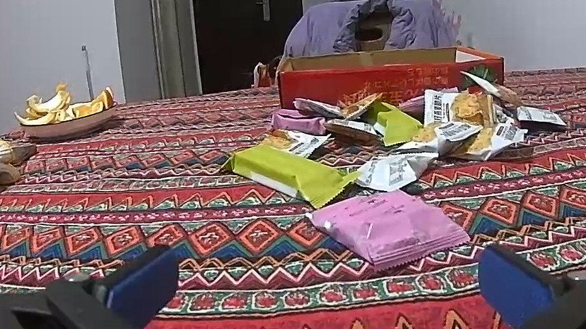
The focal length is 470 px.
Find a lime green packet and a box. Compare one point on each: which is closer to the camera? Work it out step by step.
Lime green packet: pixel (294, 175), depth: about 39.3 cm
Box: pixel (395, 73), depth: about 64.3 cm
Depths: 39.3 < 64.3
Closer to the camera: lime green packet
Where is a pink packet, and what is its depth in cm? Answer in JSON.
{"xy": [392, 229], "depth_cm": 28.4}
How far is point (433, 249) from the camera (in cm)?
28.5
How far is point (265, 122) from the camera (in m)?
0.667
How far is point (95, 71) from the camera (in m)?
2.811
